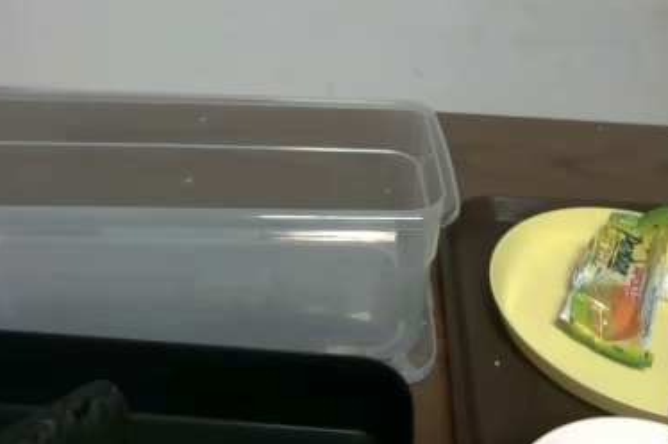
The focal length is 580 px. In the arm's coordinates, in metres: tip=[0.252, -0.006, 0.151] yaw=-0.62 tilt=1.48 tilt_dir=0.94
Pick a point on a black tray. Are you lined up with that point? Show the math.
Black tray: pixel (274, 428)
Spot straight below the gripper: below the picture
Error right in the picture ~ -0.045 m
Error up in the picture ~ 0.116 m
Picture right, in the arm's axes = (cos(yaw), sin(yaw)) = (cos(-0.62), sin(-0.62)) = (0.814, -0.581)
Picture up, in the arm's axes = (-sin(yaw), cos(yaw)) = (0.581, 0.814)
Move = error right * picture right + error up * picture up = -0.045 * (0.814, -0.581) + 0.116 * (0.581, 0.814) = (0.031, 0.121) m
Target = tip + move = (0.252, -0.006) + (0.031, 0.121) = (0.283, 0.115) m
Distance to move = sqrt(0.031**2 + 0.121**2) = 0.125 m
Lined up (within 0.02 m)? 0.125 >= 0.02, so no
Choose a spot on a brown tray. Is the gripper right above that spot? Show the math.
Brown tray: pixel (511, 405)
Spot straight below the gripper: below the picture
Error right in the picture ~ 0.072 m
Error up in the picture ~ 0.135 m
Picture right, in the arm's axes = (cos(yaw), sin(yaw)) = (cos(-0.62), sin(-0.62)) = (0.814, -0.581)
Picture up, in the arm's axes = (-sin(yaw), cos(yaw)) = (0.581, 0.814)
Move = error right * picture right + error up * picture up = 0.072 * (0.814, -0.581) + 0.135 * (0.581, 0.814) = (0.137, 0.068) m
Target = tip + move = (0.252, -0.006) + (0.137, 0.068) = (0.389, 0.062) m
Distance to move = sqrt(0.137**2 + 0.068**2) = 0.153 m
Lined up (within 0.02 m)? 0.153 >= 0.02, so no
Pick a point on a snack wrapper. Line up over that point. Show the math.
Snack wrapper: pixel (606, 316)
Spot straight below the gripper: below the picture
Error right in the picture ~ 0.136 m
Error up in the picture ~ 0.194 m
Picture right, in the arm's axes = (cos(yaw), sin(yaw)) = (cos(-0.62), sin(-0.62)) = (0.814, -0.581)
Picture up, in the arm's axes = (-sin(yaw), cos(yaw)) = (0.581, 0.814)
Move = error right * picture right + error up * picture up = 0.136 * (0.814, -0.581) + 0.194 * (0.581, 0.814) = (0.223, 0.079) m
Target = tip + move = (0.252, -0.006) + (0.223, 0.079) = (0.475, 0.073) m
Distance to move = sqrt(0.223**2 + 0.079**2) = 0.237 m
Lined up before moving (within 0.02 m)? 0.237 >= 0.02, so no
